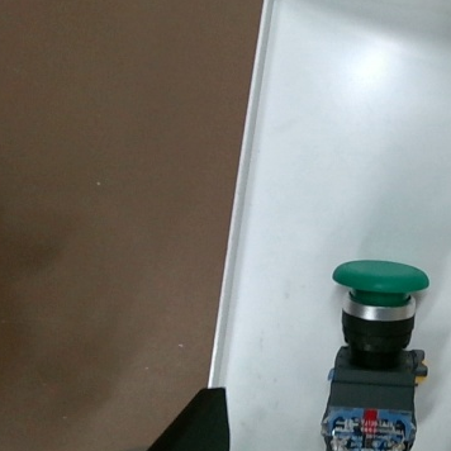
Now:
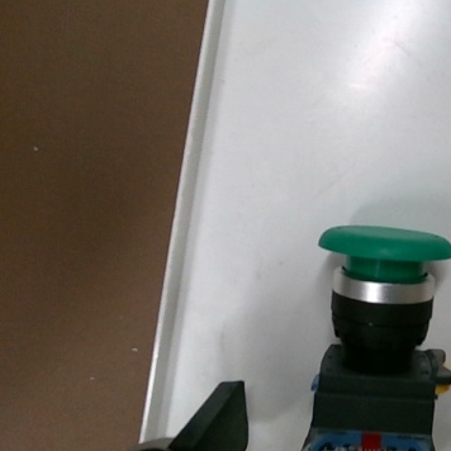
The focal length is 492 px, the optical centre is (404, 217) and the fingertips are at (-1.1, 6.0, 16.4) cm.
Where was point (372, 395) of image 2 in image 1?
[371, 384]
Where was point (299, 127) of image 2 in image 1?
[317, 185]
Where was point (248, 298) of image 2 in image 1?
[280, 312]
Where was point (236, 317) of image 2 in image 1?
[271, 326]
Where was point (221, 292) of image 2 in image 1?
[260, 308]
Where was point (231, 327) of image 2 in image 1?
[267, 333]
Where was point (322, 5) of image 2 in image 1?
[333, 93]
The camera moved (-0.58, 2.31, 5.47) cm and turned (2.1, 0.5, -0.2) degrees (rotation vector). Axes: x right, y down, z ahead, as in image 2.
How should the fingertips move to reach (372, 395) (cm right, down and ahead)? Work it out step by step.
Same point in image 1: (371, 384)
Lens distortion: small
Corrected for the turn = (371, 384) rotated by (-2.1, -0.5, 0.2) degrees = (366, 404)
Disparity in y = 404 - 395 = 9 px, too small to triangulate
Depth ≈ 12.9 cm
Right of the camera = (x - centre x) × depth / focal length = (372 - 404) × 12.9 / 492 = -0.8 cm
Down from the camera = (y - centre y) × depth / focal length = (395 - 217) × 12.9 / 492 = 4.7 cm
From the fingertips = (right, down, depth) - fingertips = (-0.8, 4.7, 12.9) - (-1.1, 6.0, 16.4) = (0.3, -1.3, -3.5) cm
Would closing now pinch that exact spot? maybe
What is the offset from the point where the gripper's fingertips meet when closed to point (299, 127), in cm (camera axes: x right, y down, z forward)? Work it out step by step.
Same point in image 1: (317, 185)
Lens distortion: small
Corrected for the turn = (317, 185) rotated by (-2.1, -0.5, 0.2) degrees = (313, 203)
Disparity in y = 203 - 127 = 76 px
Pixels from centre = 203 - 217 = -14 px
Depth = (focal length × move down - pixels from centre × move ahead) / disparity = (492 × 2.31 - (-14) × 5.47) / 76 = (1136.52 - (-76.58)) / 76 = 1213.1 / 76 = 16.0 cm
Right of the camera = (x - centre x) × depth / focal length = (299 - 404) × 16.0 / 492 = -3.4 cm
Down from the camera = (y - centre y) × depth / focal length = (127 - 217) × 16.0 / 492 = -2.9 cm
From the fingertips = (right, down, depth) - fingertips = (-3.4, -2.9, 16.0) - (-1.1, 6.0, 16.4) = (-2.3, -8.9, -0.4) cm
Would closing now pinch that exact spot? no
